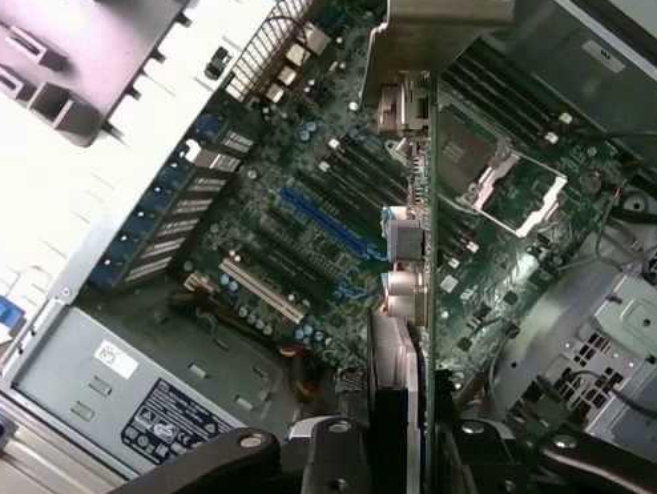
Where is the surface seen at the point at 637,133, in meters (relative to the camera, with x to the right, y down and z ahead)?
(0.236, -0.086, 0.380)

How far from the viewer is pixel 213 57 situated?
12.34 inches

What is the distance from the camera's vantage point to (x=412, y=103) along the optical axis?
130 millimetres

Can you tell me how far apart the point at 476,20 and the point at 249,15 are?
24.2 cm

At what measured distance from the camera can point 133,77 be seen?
19.10 inches

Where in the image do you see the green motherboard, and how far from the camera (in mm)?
(275, 165), 467 mm

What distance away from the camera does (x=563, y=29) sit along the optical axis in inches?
12.99

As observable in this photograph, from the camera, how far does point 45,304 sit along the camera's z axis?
33.9cm

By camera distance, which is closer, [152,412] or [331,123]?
[152,412]

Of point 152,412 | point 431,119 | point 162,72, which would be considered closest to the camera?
point 431,119

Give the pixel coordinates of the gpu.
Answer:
(410, 245)

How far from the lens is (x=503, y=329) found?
46.8cm

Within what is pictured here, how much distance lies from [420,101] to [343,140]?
0.33 metres

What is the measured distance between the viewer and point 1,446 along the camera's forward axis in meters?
0.53

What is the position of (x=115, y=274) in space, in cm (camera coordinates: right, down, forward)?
(-14.7, 1.9, 37.1)

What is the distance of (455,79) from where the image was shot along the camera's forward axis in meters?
0.45

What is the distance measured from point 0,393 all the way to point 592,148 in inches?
19.11

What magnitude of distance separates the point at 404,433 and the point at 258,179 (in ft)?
1.22

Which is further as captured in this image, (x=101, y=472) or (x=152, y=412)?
(x=101, y=472)
